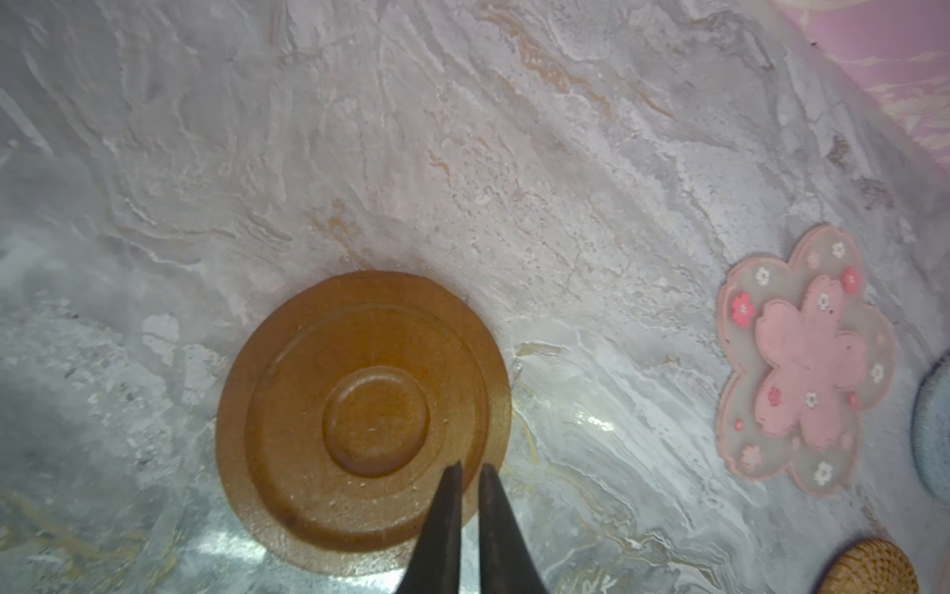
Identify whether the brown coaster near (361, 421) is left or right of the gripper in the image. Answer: left
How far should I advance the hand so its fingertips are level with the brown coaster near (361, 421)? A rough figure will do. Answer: 4 cm
